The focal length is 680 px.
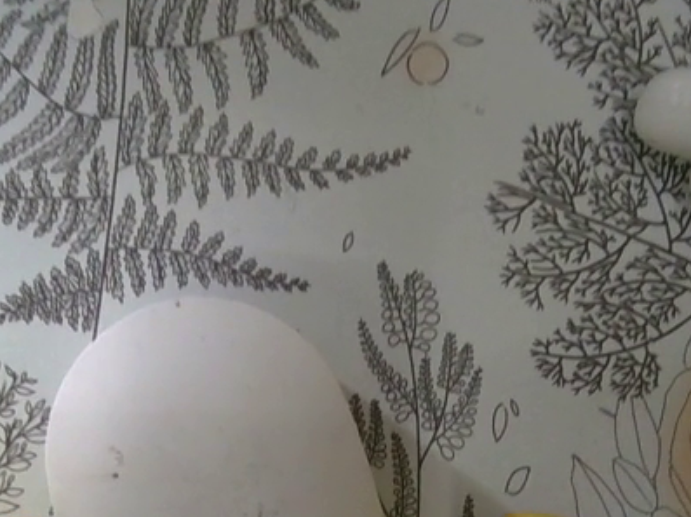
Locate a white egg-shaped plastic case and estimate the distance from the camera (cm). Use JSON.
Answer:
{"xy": [218, 516], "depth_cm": 8.3}

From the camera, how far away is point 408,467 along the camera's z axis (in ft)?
0.371

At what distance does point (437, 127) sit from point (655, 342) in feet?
0.174

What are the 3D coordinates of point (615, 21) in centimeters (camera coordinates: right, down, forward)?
(4.7, -4.2, 12.7)

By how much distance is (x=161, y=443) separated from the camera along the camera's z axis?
0.273 ft

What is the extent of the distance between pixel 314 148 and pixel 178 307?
3.8cm

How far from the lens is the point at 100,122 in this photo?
0.354ft

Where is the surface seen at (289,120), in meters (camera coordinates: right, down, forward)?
(-0.010, -0.023, 0.114)

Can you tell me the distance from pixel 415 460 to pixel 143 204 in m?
0.061

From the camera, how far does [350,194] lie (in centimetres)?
11.5

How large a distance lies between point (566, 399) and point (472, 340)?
1.9 cm

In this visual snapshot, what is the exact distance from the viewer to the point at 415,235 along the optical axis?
0.117 meters

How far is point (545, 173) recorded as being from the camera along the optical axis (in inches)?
4.81

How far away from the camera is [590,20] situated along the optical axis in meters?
0.126

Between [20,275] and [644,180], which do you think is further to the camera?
[644,180]

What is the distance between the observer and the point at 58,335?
104mm
